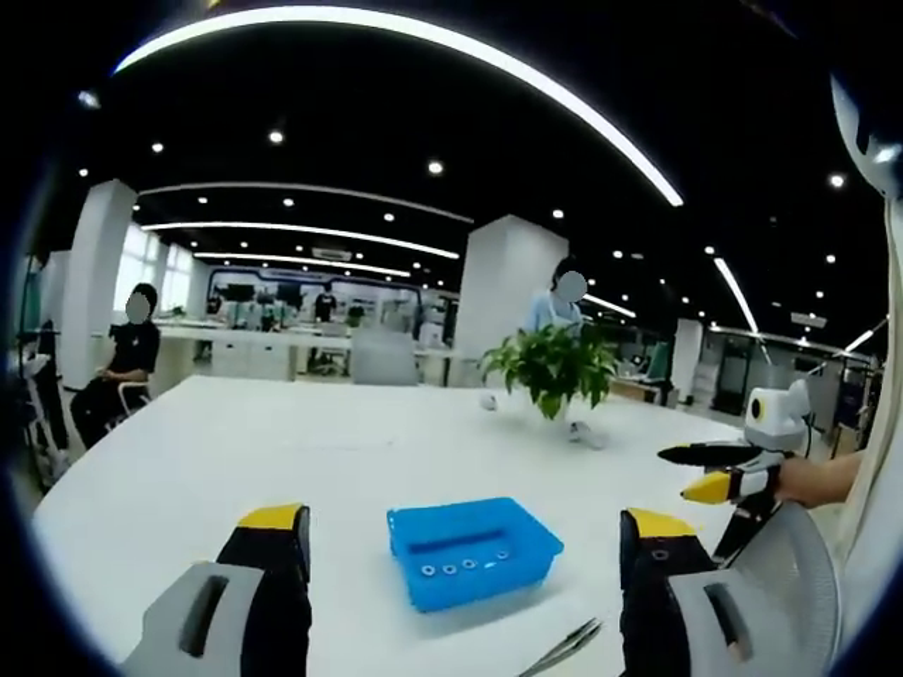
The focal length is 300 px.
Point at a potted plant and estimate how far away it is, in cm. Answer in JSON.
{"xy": [559, 363], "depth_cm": 72.2}
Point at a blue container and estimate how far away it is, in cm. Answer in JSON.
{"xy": [462, 553], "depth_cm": 30.7}
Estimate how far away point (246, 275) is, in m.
4.198
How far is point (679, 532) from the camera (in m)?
0.074
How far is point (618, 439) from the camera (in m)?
0.834
